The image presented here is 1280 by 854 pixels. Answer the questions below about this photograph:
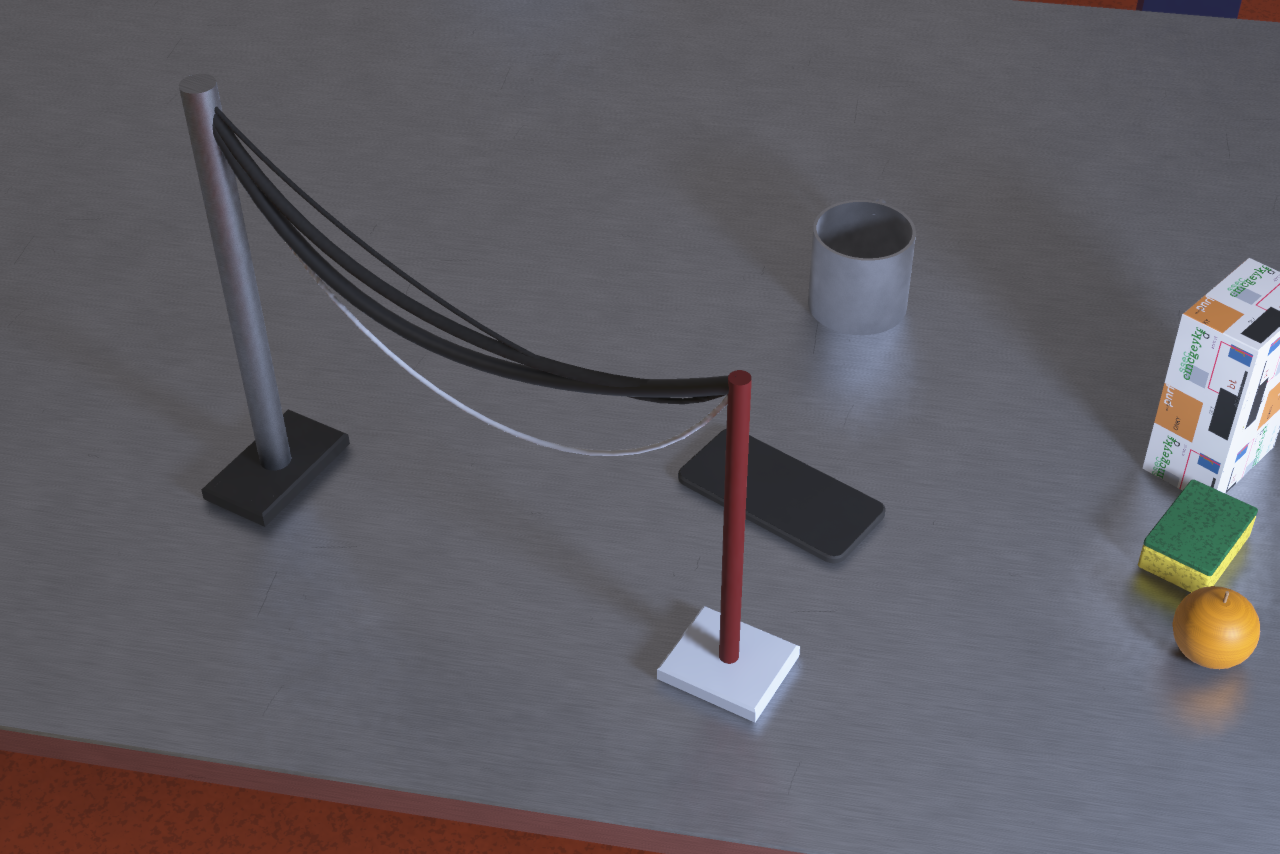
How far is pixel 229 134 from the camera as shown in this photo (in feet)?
3.97

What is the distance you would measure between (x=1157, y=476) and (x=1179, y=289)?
26.1 centimetres

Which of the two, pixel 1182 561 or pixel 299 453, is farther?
pixel 299 453

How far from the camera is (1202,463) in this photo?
1.39m

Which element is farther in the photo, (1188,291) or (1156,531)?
(1188,291)

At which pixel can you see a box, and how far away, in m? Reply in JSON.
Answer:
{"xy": [1221, 384], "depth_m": 1.339}

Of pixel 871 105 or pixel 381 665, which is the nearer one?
pixel 381 665

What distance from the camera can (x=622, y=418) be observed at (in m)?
1.50

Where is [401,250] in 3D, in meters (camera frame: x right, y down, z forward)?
(-0.229, -0.169, 1.674)

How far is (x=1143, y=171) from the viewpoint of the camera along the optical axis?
69.34 inches

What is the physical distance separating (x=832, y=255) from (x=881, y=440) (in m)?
0.17

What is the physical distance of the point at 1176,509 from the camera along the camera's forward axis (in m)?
1.36

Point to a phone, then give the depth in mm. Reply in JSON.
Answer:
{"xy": [789, 498], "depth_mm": 1410}

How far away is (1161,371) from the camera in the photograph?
153.4cm

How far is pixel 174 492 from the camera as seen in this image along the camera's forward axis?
4.702 ft

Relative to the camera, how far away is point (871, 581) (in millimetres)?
1354

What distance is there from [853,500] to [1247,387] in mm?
314

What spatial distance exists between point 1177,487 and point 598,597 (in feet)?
1.59

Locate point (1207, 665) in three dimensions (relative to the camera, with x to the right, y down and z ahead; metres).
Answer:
(0.413, 0.173, 1.268)
